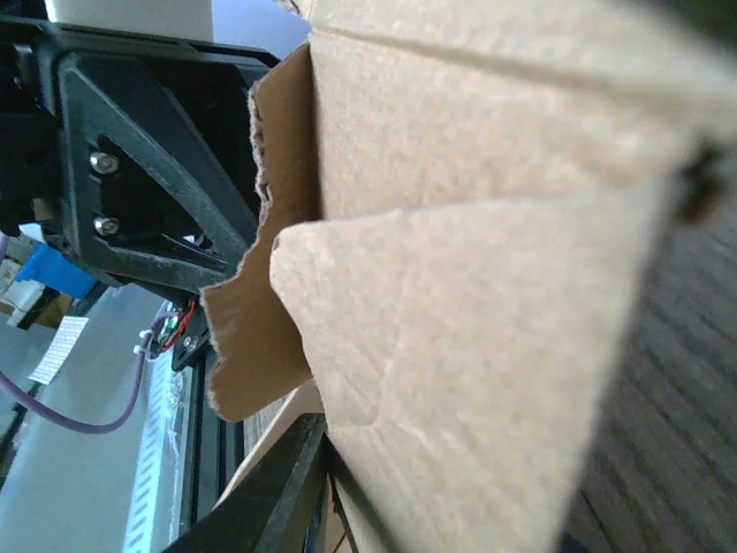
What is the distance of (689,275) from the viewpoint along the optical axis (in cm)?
16.2

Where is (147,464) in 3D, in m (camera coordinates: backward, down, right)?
(-0.366, 0.155, -0.180)

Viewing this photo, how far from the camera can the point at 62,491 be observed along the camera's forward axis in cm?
47.3

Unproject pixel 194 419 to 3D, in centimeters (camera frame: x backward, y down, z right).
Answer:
(-35.1, 11.3, -13.5)

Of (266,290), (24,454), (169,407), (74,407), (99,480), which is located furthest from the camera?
(24,454)

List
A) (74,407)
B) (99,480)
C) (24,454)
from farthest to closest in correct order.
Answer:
1. (24,454)
2. (74,407)
3. (99,480)

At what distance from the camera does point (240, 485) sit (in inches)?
2.49

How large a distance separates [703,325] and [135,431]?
0.45m

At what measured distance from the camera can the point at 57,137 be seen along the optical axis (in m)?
0.14

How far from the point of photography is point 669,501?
13.5cm

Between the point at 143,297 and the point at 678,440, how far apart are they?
62.8 cm

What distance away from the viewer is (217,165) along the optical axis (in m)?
0.12

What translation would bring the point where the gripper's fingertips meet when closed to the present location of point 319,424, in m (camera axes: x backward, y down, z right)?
(0.005, -0.005, -0.011)

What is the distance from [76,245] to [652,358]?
0.20 m

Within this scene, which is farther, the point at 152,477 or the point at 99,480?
the point at 99,480

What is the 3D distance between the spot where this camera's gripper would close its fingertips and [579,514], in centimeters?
9.9

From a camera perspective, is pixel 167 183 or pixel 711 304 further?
pixel 711 304

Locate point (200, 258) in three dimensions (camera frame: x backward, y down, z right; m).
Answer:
(-0.130, -0.005, -0.048)

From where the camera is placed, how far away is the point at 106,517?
0.38 meters

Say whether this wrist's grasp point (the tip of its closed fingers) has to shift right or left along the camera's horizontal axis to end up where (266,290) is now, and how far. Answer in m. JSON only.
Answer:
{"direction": "left", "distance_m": 0.023}

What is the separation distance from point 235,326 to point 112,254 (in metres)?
0.07

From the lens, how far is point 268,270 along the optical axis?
9.7 centimetres

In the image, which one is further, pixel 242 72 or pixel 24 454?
pixel 24 454

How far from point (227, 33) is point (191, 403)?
49.0 centimetres

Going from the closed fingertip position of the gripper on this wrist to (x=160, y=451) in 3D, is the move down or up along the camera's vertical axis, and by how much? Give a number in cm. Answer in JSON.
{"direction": "down", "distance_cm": 10.8}

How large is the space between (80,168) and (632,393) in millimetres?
190

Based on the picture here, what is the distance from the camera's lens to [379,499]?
0.240 feet
